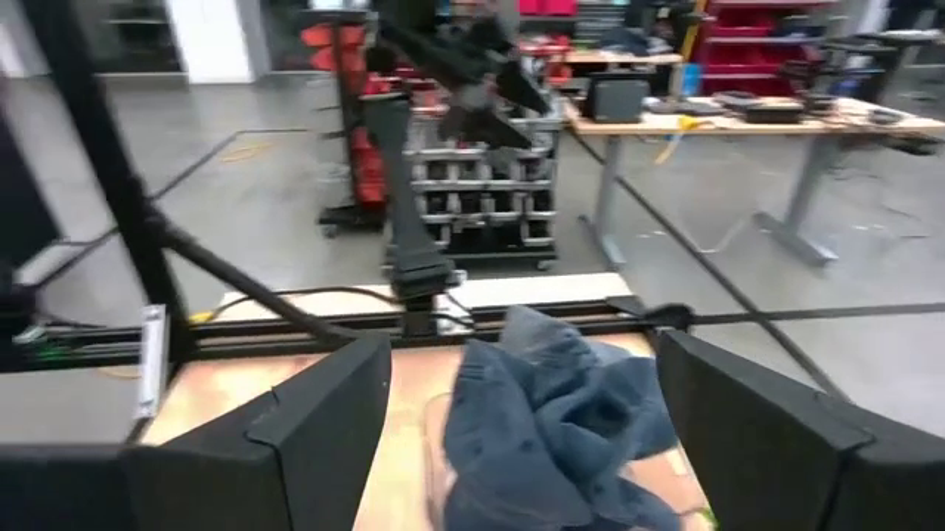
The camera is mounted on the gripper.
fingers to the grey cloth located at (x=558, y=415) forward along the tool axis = 22 cm
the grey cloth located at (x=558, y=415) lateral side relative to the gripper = right
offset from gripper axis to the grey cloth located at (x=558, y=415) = 6 cm to the right and 19 cm down
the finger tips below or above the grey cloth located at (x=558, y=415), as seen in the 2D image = above
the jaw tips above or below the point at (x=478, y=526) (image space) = above
